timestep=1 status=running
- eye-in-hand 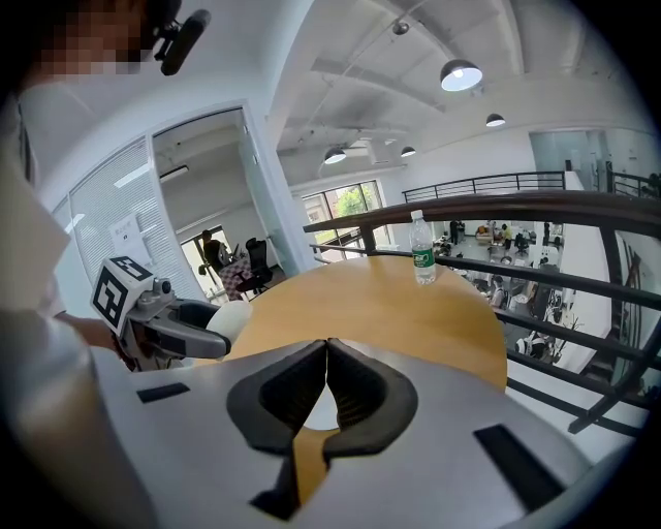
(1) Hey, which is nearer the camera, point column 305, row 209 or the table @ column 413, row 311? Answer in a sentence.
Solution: It looks like the table @ column 413, row 311 is nearer.
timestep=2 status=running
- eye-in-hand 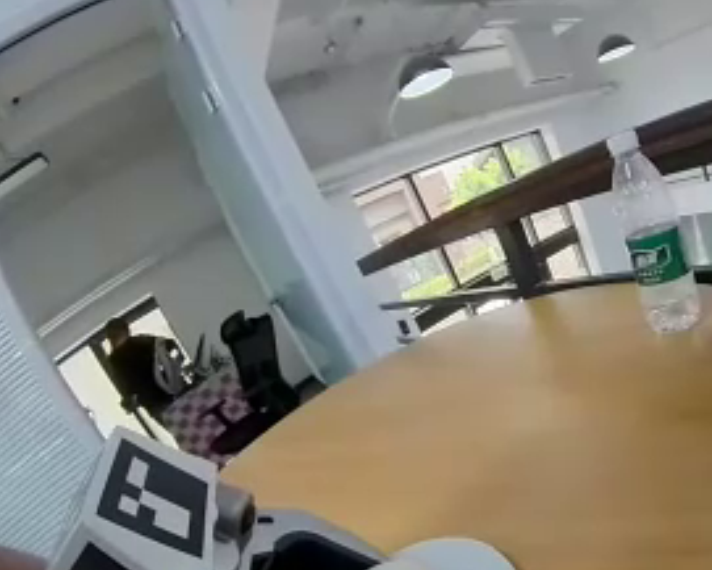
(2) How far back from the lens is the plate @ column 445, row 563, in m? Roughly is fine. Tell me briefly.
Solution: 0.2 m from the camera.
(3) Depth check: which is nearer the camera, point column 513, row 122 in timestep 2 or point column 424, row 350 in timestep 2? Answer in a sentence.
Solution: Point column 424, row 350 in timestep 2 is nearer the lens.
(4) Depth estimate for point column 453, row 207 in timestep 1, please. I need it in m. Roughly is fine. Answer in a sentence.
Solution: Point column 453, row 207 in timestep 1 sits about 0.4 m away.
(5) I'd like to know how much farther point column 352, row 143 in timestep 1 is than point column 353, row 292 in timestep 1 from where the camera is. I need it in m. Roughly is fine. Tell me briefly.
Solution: Approximately 2.5 m.
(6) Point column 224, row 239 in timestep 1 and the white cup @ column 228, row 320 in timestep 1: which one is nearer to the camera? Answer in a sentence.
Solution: I'd say the white cup @ column 228, row 320 in timestep 1.
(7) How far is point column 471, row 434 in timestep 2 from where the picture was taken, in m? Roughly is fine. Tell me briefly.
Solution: Around 0.4 m.
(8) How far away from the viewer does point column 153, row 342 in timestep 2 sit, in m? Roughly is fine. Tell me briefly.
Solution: Estimated at 3.0 m.
